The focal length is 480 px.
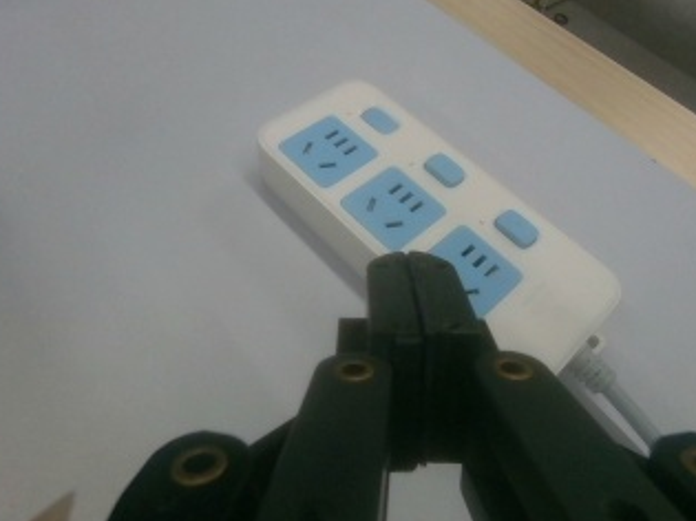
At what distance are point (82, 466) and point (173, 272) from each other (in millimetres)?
83

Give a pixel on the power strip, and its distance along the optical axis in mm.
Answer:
[394,204], 208 mm

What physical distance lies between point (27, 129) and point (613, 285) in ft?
0.961

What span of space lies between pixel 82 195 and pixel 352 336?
0.197 m

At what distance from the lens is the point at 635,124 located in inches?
12.75

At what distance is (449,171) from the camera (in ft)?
0.711

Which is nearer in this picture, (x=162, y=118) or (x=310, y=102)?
(x=310, y=102)

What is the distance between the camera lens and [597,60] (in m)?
0.360

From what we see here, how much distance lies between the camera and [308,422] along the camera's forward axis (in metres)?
0.063

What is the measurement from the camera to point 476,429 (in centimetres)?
7.3

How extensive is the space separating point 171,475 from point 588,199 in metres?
0.258

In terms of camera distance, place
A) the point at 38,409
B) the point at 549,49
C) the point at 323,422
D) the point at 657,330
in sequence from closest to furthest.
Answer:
the point at 323,422, the point at 38,409, the point at 657,330, the point at 549,49

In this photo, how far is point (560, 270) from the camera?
196 millimetres

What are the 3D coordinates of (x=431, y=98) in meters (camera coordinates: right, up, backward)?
(0.051, 0.099, -0.289)

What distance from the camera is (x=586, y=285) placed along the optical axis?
19.3cm

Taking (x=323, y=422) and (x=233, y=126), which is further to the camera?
(x=233, y=126)

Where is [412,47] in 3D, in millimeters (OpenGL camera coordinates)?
(42, 140, -314)

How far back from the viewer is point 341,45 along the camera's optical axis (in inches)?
12.15
